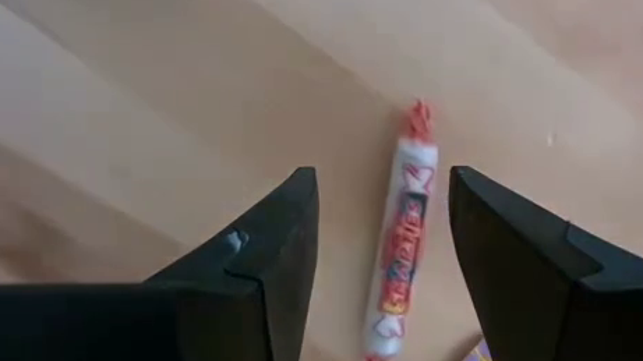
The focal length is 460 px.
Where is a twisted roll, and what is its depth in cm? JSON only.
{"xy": [405, 232], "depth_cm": 13.7}
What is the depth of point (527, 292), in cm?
7.3
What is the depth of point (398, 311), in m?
0.14
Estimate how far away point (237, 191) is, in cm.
13.9
